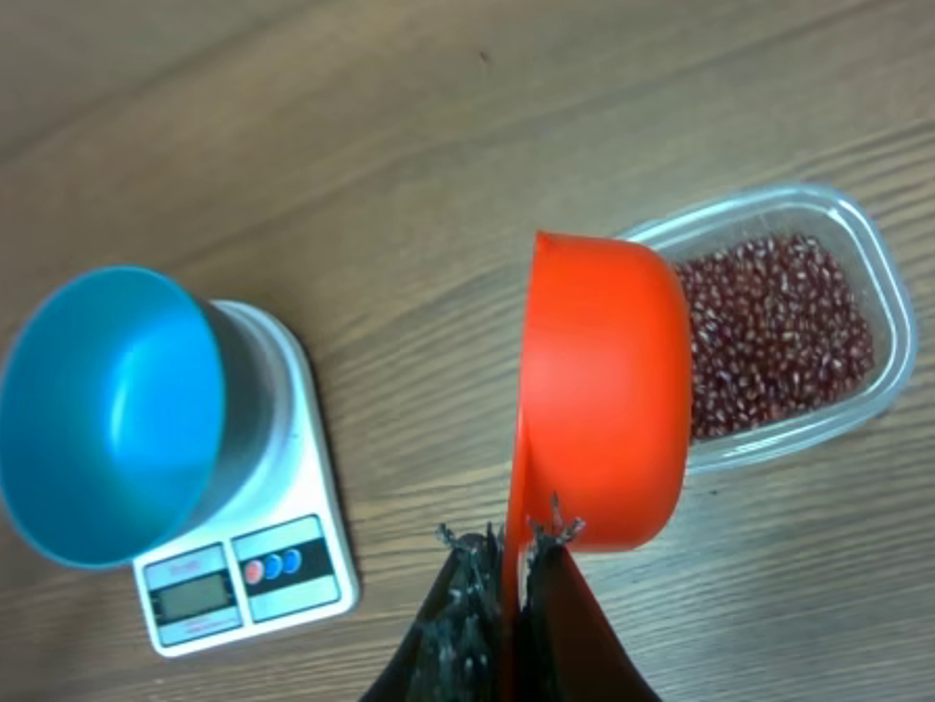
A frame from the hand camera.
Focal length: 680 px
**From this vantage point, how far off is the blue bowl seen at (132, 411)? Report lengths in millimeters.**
443

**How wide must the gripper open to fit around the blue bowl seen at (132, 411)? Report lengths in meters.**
0.168

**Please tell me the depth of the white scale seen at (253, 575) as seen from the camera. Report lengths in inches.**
16.7

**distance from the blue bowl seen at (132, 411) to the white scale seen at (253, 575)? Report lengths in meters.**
0.135

